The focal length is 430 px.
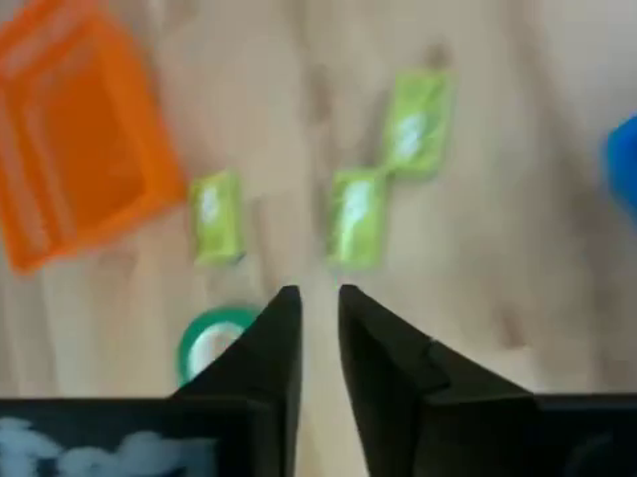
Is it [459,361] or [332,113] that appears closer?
[459,361]

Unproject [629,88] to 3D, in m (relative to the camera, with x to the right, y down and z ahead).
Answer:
(0.146, -0.071, 0.211)

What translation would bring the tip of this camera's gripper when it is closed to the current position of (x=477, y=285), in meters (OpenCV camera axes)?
(0.078, 0.006, 0.117)

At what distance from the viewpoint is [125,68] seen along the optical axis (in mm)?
255

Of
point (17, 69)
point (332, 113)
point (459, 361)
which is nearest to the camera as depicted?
point (459, 361)

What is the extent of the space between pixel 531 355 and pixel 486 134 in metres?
0.114

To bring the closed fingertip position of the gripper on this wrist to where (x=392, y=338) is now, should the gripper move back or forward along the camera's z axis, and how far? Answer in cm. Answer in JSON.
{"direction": "back", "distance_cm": 3.2}

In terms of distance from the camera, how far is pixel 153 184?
219 millimetres

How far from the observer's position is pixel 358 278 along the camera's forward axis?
0.244 m

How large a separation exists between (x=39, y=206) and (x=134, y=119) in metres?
0.106

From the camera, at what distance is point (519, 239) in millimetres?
222

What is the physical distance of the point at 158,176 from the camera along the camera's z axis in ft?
0.752

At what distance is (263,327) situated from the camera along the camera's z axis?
0.263ft

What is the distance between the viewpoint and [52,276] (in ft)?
1.013

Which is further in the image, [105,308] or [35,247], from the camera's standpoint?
[105,308]

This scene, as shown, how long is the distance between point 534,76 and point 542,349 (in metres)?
0.136

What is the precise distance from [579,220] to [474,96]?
0.265 feet

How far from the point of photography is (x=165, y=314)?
280 mm

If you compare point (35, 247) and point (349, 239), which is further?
point (35, 247)

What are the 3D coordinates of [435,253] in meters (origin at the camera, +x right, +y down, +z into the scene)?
(0.062, 0.008, 0.233)

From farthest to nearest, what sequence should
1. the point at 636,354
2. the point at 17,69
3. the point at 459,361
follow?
the point at 17,69, the point at 636,354, the point at 459,361

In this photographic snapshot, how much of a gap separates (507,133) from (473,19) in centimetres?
6.4

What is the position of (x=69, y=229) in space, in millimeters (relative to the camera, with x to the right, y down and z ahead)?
(-175, -6, 290)

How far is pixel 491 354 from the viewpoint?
0.224 meters

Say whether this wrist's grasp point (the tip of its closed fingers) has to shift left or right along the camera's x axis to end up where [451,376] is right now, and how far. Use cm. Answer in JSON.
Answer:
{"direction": "right", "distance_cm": 1.7}

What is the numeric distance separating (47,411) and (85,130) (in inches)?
12.65

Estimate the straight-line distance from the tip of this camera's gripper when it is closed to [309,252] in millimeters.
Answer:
144
